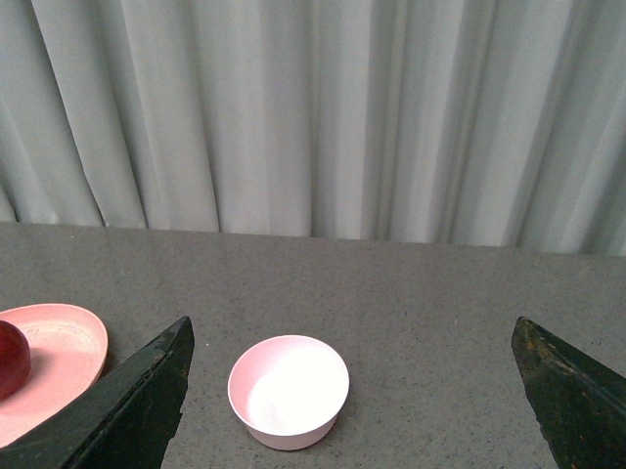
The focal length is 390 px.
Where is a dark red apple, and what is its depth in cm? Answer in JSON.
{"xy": [14, 344], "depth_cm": 42.4}
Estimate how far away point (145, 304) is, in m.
0.568
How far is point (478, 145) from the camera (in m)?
0.658
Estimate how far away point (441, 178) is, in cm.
66.5
